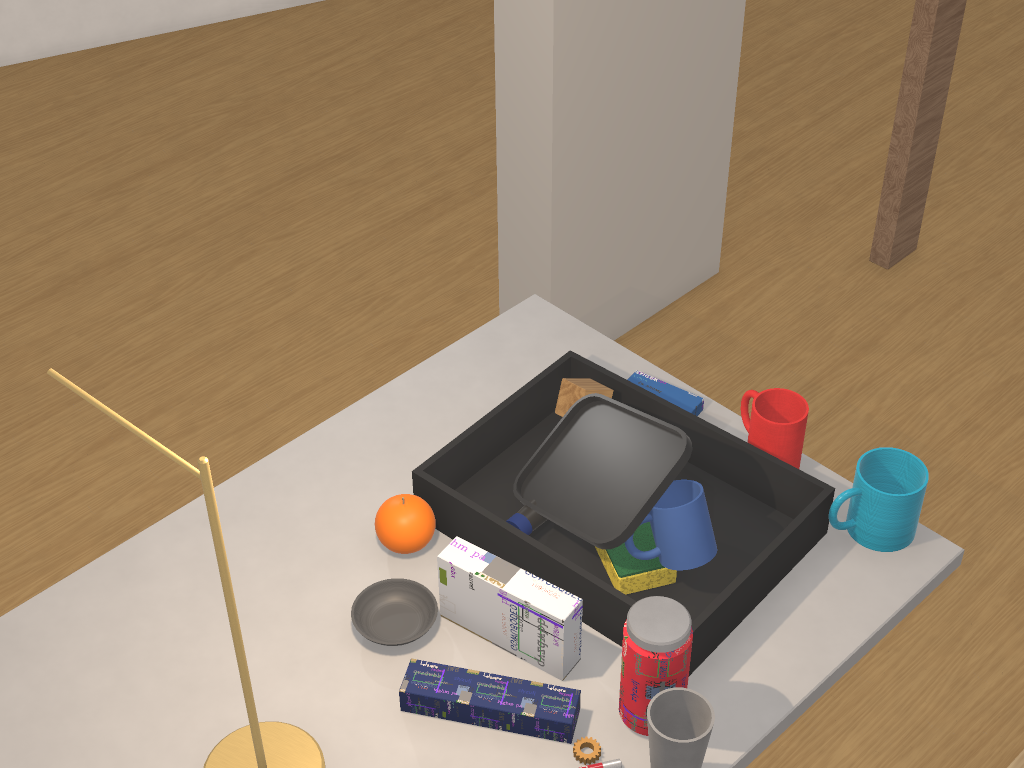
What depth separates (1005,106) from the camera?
431.6 cm

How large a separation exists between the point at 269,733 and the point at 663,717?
41.3 centimetres

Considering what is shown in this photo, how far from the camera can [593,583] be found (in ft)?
5.388

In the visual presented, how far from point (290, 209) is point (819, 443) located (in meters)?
1.553

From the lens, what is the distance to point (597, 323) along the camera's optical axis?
3.412m

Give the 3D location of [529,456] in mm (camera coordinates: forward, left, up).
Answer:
(1903, -22, -92)

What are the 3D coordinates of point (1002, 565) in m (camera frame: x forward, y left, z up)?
(2.951, -0.969, -0.359)

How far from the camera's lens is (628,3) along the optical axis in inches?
116.00

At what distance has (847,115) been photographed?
4.285 meters

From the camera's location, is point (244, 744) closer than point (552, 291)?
Yes

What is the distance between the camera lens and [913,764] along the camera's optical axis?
2596 millimetres

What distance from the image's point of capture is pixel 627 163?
10.500ft

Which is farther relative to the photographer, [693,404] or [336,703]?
[693,404]

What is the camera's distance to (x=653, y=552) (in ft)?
5.519

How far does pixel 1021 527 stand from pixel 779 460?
4.741 feet

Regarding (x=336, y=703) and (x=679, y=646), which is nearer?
(x=679, y=646)

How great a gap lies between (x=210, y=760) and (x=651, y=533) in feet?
1.835
